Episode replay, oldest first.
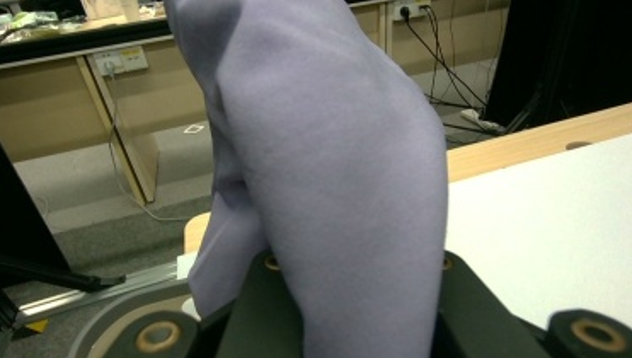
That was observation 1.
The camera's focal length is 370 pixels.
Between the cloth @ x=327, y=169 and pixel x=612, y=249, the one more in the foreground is the cloth @ x=327, y=169.
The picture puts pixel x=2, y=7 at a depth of three hundred ninety-three centimetres.
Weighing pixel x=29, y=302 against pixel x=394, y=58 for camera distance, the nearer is pixel x=29, y=302.
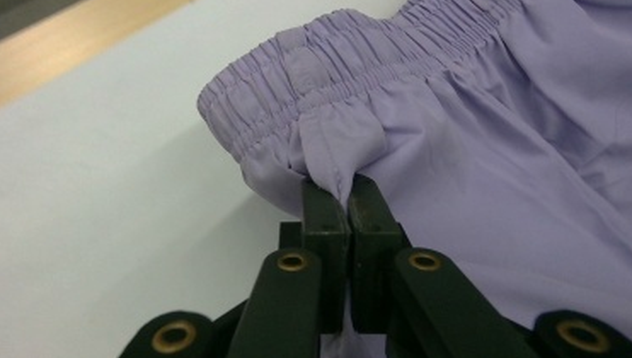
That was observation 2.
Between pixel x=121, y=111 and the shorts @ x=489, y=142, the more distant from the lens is pixel x=121, y=111.
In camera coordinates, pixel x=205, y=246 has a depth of nineteen centimetres.
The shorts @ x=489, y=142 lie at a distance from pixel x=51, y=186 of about twenty-three centimetres.
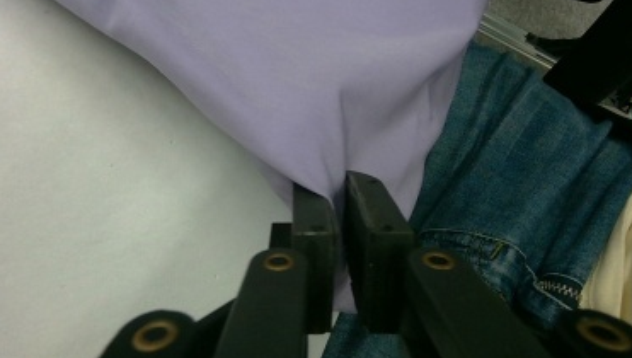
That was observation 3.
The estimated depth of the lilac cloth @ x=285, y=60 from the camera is thirteen centimetres.
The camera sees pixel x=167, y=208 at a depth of twelve centimetres.
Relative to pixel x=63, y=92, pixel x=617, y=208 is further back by eleven centimetres.
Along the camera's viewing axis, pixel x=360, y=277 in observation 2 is eight centimetres out.
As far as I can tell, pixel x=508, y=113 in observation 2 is seventeen centimetres from the camera.
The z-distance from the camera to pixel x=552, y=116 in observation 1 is one hundred forty-five centimetres.
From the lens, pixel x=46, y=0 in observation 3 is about thirteen centimetres away.
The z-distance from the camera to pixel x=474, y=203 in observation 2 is fifteen centimetres.
